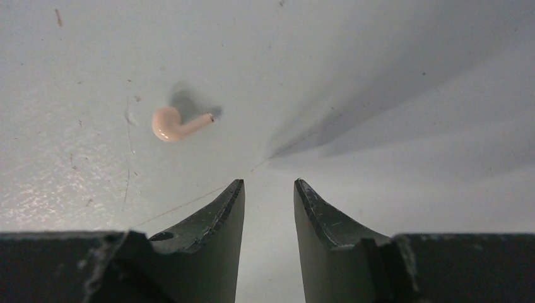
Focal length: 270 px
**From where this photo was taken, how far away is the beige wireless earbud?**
about 15.0 centimeters

